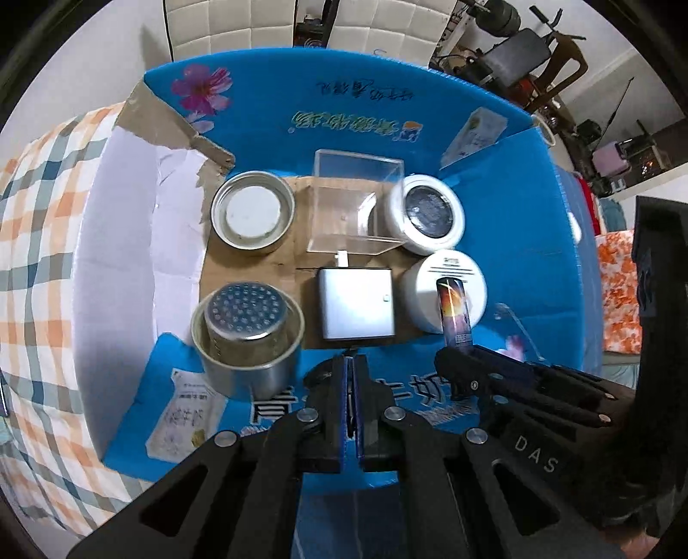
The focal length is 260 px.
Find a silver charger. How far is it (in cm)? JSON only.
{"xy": [357, 303], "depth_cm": 18.8}
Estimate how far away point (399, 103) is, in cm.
15.9
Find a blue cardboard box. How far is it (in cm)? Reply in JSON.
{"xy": [538, 207], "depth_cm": 17.1}
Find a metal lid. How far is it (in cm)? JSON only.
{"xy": [252, 213], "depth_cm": 18.0}
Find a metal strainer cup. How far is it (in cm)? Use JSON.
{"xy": [247, 333], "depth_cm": 13.0}
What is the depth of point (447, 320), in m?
0.156
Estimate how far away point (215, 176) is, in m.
0.188
